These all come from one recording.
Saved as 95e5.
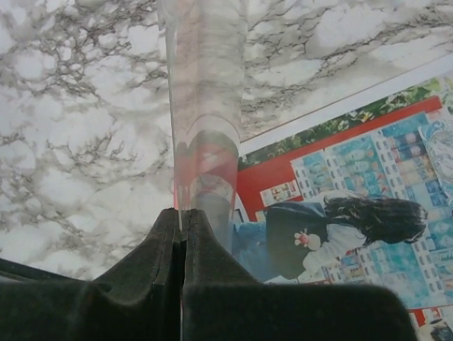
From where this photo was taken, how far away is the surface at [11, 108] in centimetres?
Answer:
The depth at the surface at [11, 108] is 63.7 cm.
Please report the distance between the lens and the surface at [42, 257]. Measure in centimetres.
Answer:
The surface at [42, 257] lies at roughly 60.2 cm from the camera.
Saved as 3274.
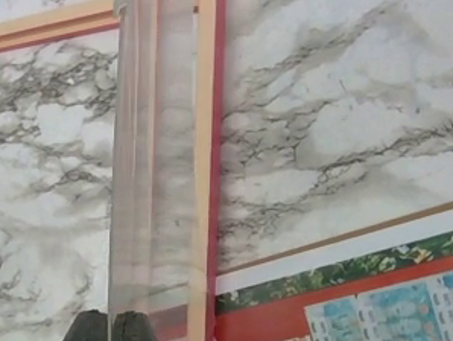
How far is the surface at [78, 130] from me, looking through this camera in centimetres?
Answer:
From the viewpoint of this photo, the surface at [78, 130] is 55.0 cm away.
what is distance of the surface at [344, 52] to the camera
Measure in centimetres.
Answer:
The image puts the surface at [344, 52] at a depth of 48.1 cm.
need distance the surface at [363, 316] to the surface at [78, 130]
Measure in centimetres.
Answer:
distance from the surface at [363, 316] to the surface at [78, 130] is roughly 29.9 cm
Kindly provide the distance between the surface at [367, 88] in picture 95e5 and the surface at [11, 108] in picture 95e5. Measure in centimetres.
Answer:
As the crow flies, the surface at [367, 88] in picture 95e5 to the surface at [11, 108] in picture 95e5 is 59.3 cm.
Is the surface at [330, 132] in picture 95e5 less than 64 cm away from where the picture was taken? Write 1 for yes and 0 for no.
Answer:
1
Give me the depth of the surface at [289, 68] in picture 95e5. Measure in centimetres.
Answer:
From the lens, the surface at [289, 68] in picture 95e5 is about 40.7 cm away.
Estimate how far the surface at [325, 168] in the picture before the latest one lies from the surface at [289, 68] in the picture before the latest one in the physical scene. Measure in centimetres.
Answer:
Going straight from the surface at [289, 68] in the picture before the latest one to the surface at [325, 168] in the picture before the latest one covers 11.6 cm.
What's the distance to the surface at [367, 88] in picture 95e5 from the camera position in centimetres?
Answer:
The camera sees the surface at [367, 88] in picture 95e5 at a depth of 37.2 cm.
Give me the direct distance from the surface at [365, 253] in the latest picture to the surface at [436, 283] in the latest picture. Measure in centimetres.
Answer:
The straight-line distance between the surface at [365, 253] in the latest picture and the surface at [436, 283] in the latest picture is 5.0 cm.
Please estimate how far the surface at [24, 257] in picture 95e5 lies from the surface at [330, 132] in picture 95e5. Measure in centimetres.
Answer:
The distance from the surface at [24, 257] in picture 95e5 to the surface at [330, 132] in picture 95e5 is 55.8 cm.
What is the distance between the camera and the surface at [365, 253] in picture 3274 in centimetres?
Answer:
The estimated depth of the surface at [365, 253] in picture 3274 from the camera is 43.7 cm.
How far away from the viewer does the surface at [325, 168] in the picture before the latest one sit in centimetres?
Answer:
The distance from the camera to the surface at [325, 168] in the picture before the latest one is 38.7 cm.
